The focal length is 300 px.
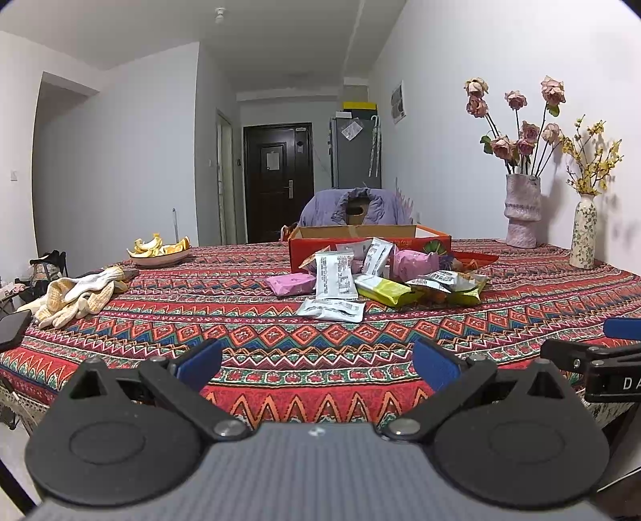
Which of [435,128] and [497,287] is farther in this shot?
[435,128]

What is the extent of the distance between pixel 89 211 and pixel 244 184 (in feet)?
8.982

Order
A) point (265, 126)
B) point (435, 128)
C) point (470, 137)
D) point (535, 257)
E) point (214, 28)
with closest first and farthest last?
point (535, 257)
point (470, 137)
point (435, 128)
point (214, 28)
point (265, 126)

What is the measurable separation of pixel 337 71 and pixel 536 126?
3.796 metres

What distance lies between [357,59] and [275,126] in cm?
211.7

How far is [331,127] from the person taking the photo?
3157mm

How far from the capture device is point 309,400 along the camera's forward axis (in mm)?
217

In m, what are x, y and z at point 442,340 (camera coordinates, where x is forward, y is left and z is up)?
(0.304, -0.136, -0.080)

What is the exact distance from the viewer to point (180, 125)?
8.569 feet

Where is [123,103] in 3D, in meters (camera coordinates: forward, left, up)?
(2.474, 2.206, 1.861)

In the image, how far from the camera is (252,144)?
478.3cm

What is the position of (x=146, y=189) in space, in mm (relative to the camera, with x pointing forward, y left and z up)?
(2746, 1832, 832)

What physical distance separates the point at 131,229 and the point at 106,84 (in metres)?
1.880

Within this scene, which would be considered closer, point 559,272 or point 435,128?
point 559,272

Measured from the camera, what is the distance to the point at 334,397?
218 millimetres

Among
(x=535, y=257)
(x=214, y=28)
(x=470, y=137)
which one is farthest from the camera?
(x=214, y=28)

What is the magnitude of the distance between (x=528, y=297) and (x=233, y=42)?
3.616 metres

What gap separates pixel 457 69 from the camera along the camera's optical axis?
1.249 m

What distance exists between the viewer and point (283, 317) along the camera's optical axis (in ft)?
1.264

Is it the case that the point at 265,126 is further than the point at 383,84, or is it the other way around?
the point at 265,126

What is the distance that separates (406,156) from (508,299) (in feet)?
7.406

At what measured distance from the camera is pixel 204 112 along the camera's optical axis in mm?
2866

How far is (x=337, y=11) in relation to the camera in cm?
202.8
